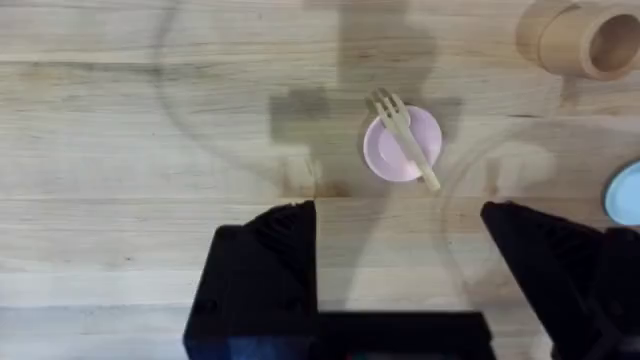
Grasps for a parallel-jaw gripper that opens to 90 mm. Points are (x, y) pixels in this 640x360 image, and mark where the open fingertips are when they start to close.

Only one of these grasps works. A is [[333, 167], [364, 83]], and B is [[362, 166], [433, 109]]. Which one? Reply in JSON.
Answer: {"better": "B", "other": "misses"}

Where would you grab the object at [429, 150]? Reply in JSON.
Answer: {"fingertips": [[370, 174], [434, 111]]}

